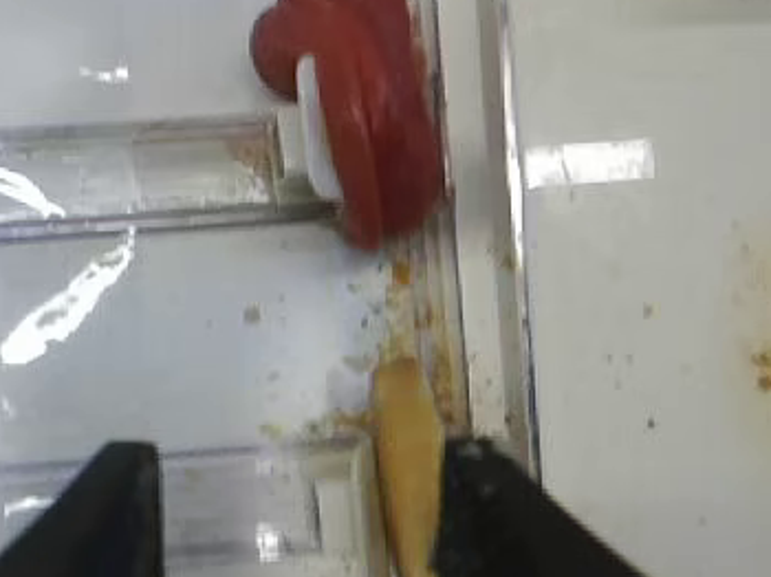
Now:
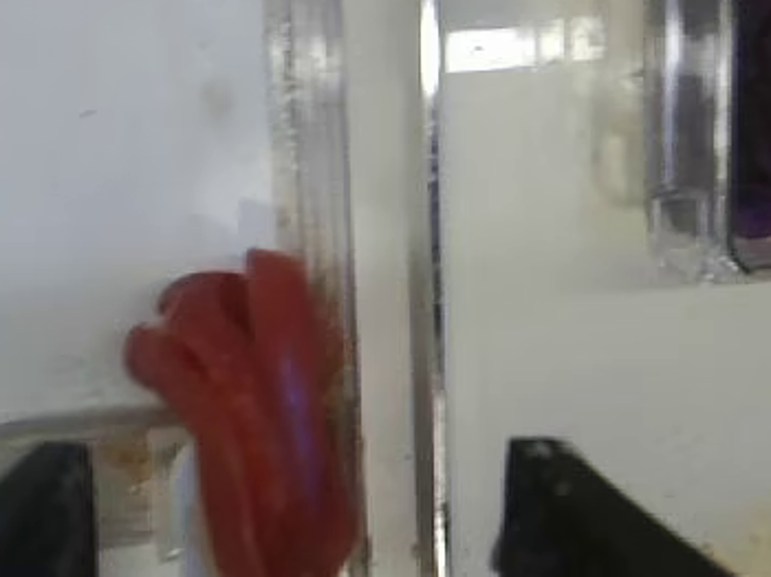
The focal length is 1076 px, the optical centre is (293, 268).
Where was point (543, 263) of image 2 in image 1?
[595, 5]
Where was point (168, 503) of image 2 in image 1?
[285, 194]
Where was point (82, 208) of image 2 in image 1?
out of view
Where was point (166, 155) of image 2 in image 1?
out of view
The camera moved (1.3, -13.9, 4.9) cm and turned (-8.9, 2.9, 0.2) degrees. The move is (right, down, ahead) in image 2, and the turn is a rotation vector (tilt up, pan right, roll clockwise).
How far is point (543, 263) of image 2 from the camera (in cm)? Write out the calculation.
Same point in image 1: (595, 5)
Lens distortion: small
Without the rotation = (595, 5) rotated by (8.9, -2.9, -0.2) degrees = (550, -177)
Shift in y = -177 - 263 = -440 px
Pixels from centre = -177 - 268 = -445 px
Depth = (focal length * move down - pixels from centre * move ahead) / shift = (1076 * (-13.9) - (-445) * 4.9) / (-440) = (-14956.4 - (-2180.5)) / (-440) = -12775.9 / (-440) = 29.0 cm
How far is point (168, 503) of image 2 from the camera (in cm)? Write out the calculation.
Same point in image 1: (285, 194)
Lens distortion: small
Without the rotation = (285, 194) rotated by (8.9, -2.9, -0.2) degrees = (229, 23)
Shift in y = 23 - 503 = -480 px
Pixels from centre = 23 - 268 = -245 px
Depth = (focal length * move down - pixels from centre * move ahead) / shift = (1076 * (-13.9) - (-245) * 4.9) / (-480) = (-14956.4 - (-1200.5)) / (-480) = -13755.9 / (-480) = 28.7 cm
